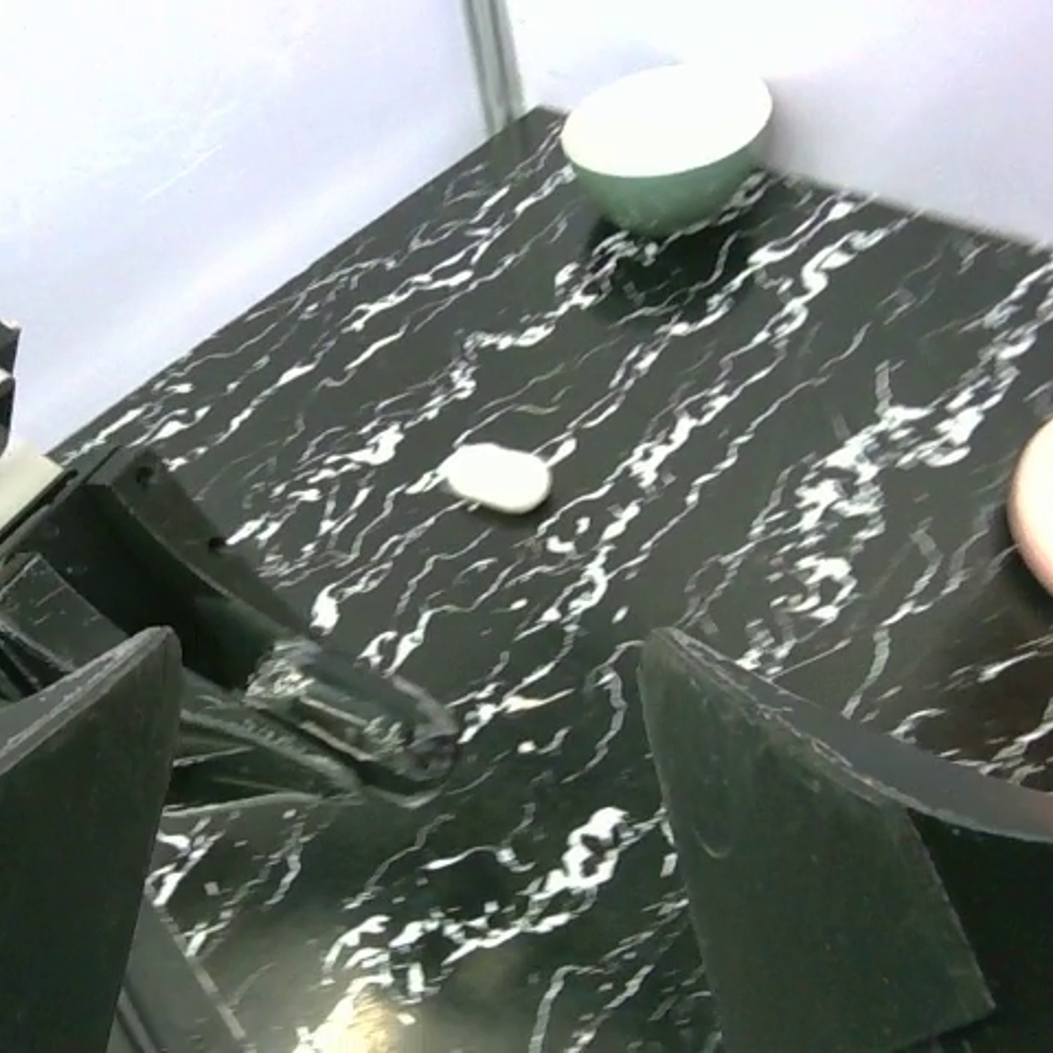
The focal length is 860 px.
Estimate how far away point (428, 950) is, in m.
0.405
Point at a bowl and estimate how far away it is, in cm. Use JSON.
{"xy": [661, 148], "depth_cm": 70.0}
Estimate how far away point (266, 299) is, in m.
0.775
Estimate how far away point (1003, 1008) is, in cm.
6.1
